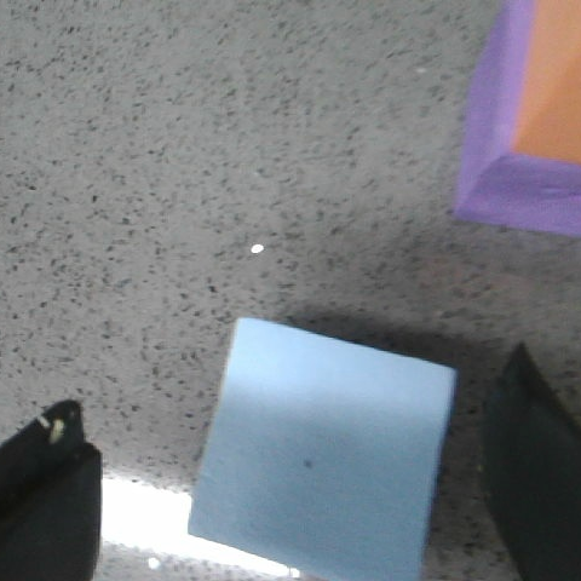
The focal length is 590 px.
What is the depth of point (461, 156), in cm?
22.7
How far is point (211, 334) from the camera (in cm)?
22.4
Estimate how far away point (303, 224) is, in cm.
23.1
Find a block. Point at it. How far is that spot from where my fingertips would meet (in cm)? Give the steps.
Where the fingertips would meet: at (288, 440), depth ≈ 11.7 cm
Block: at (326, 449), depth ≈ 15.4 cm
Forward = object depth − fingertip depth = 15.4 − 11.7 = 3.7 cm
Right of the fingertips ≈ 1.1 cm
Down from the fingertips ≈ 1.3 cm
Total distance = √(forward² + right² + down²) = √(3.7² + 1.1² + 1.3²) = 4.1 cm
